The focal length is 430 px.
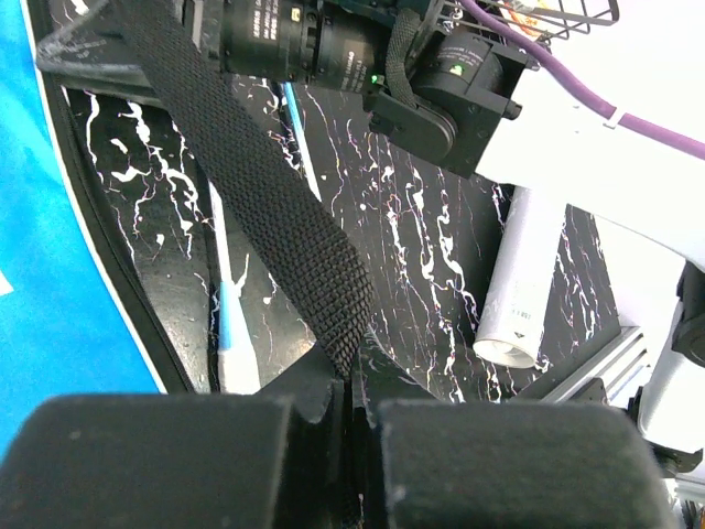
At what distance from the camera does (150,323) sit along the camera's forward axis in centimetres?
28.5

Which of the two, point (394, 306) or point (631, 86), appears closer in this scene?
point (394, 306)

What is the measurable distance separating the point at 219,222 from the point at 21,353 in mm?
146

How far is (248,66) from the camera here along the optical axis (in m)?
0.266

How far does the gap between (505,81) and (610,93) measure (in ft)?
1.993

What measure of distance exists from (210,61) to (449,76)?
139mm

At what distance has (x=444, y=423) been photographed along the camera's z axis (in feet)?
0.112

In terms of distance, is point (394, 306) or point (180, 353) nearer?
point (180, 353)

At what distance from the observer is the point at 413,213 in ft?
1.497

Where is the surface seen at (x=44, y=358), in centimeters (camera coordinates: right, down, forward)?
(-18.0, 5.2, 24.7)

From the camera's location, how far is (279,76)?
0.274 m

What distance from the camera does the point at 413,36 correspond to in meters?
0.242

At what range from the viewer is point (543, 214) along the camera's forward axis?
51.4 cm

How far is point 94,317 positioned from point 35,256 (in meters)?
0.048

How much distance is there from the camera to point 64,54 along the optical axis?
0.242 m

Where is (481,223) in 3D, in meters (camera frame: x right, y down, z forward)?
(0.157, -0.056, 0.529)

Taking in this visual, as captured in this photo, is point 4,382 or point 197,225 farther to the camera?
point 197,225

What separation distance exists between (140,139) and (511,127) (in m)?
0.246

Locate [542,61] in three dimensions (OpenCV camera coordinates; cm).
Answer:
(12.0, -13.2, 27.1)

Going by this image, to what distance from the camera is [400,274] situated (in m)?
0.432

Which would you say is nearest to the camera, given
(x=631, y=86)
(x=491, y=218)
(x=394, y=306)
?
(x=394, y=306)

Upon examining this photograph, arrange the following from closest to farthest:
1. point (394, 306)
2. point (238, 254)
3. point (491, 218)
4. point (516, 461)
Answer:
point (516, 461) → point (238, 254) → point (394, 306) → point (491, 218)

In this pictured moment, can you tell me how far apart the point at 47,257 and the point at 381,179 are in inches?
11.41
